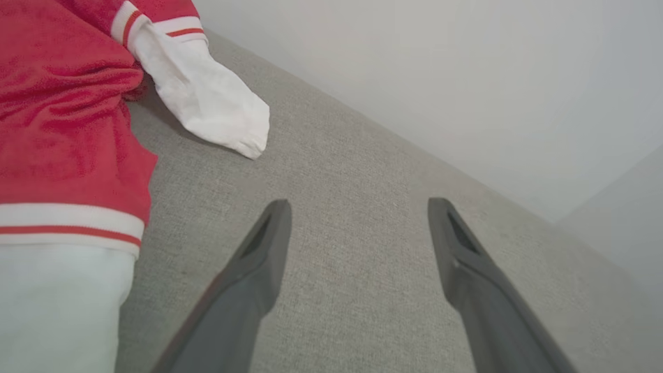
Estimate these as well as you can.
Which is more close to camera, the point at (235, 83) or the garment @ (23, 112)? garment @ (23, 112)
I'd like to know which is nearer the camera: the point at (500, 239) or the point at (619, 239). point at (500, 239)
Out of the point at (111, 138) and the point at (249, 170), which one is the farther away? point at (249, 170)
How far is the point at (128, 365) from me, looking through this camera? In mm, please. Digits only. 169
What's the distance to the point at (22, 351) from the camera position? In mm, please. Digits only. 152
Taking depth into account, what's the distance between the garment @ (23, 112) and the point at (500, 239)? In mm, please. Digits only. 396
